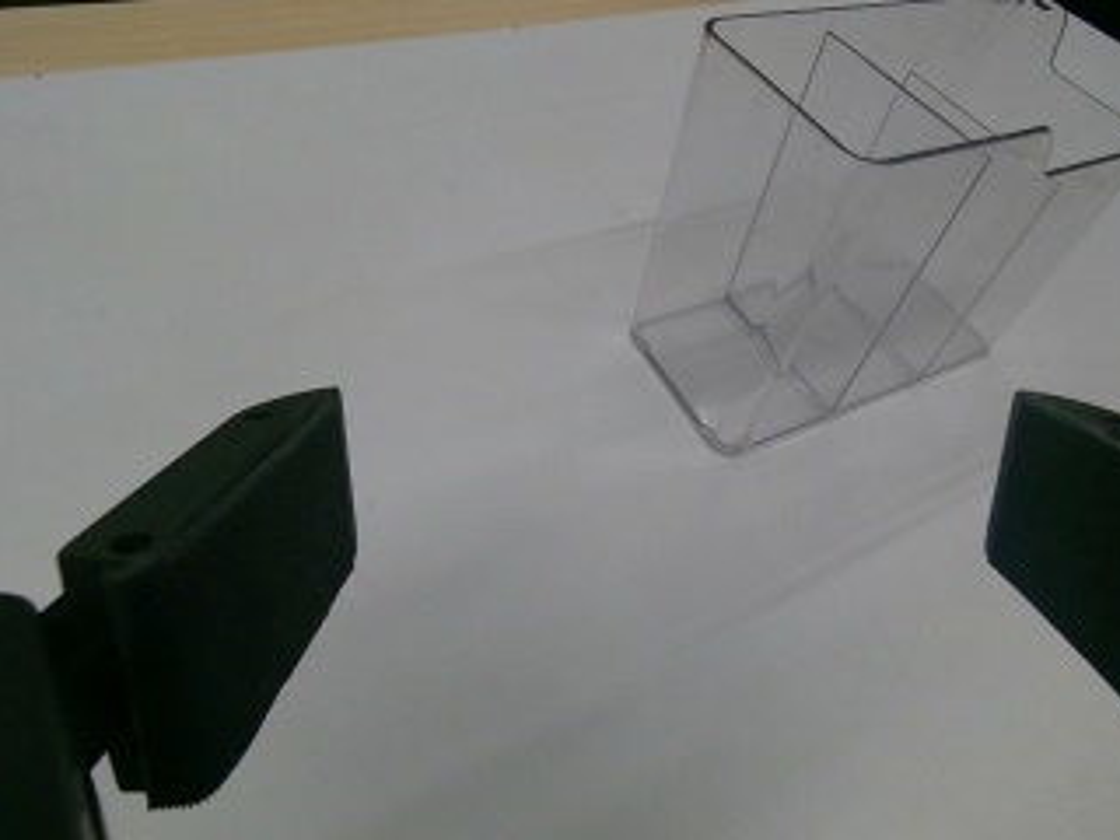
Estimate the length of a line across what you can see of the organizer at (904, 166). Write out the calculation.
Physical span ≈ 14.1 cm
Opposite edges: (647, 270), (1085, 91)
Apparent span = √((1085 − 647)² + (270 − 91)²) = 473 px
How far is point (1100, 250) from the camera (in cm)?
33.6
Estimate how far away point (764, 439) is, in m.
0.23
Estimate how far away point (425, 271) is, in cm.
25.3
